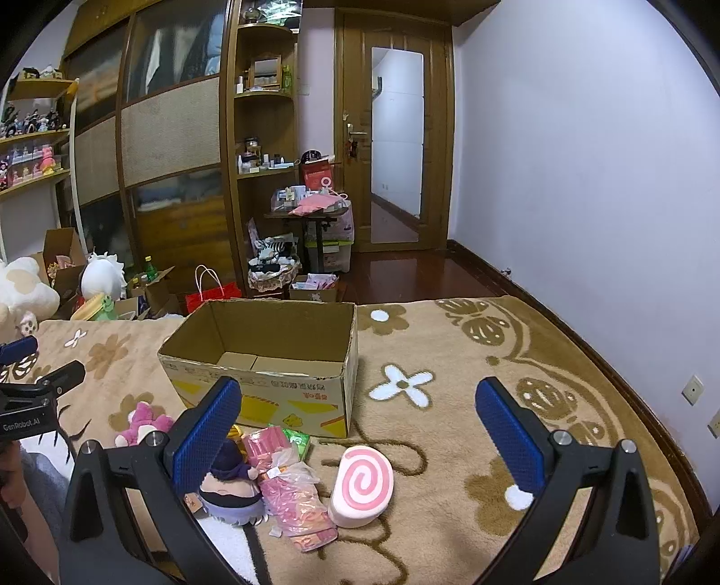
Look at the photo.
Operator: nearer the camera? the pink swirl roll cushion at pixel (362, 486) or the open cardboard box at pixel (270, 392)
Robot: pink swirl roll cushion
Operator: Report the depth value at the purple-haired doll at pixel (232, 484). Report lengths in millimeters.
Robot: 198
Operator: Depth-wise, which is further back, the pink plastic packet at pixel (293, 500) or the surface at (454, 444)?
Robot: surface at (454, 444)
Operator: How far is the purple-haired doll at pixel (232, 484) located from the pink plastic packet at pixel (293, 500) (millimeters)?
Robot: 60
